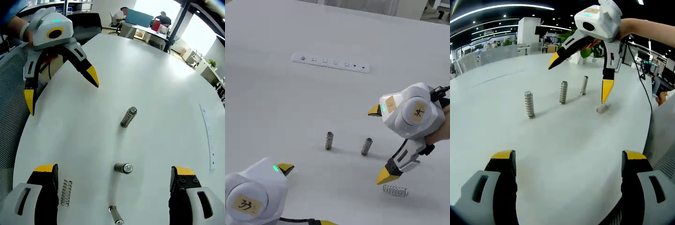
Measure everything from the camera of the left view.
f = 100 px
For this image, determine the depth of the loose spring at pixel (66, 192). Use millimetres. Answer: 115 millimetres
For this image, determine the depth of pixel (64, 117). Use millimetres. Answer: 194 millimetres
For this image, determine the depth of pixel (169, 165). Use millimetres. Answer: 176 millimetres
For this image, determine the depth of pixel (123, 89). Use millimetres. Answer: 262 millimetres
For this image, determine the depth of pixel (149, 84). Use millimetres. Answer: 296 millimetres
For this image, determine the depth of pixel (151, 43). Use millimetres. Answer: 2173 millimetres
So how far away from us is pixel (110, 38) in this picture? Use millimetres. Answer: 481 millimetres
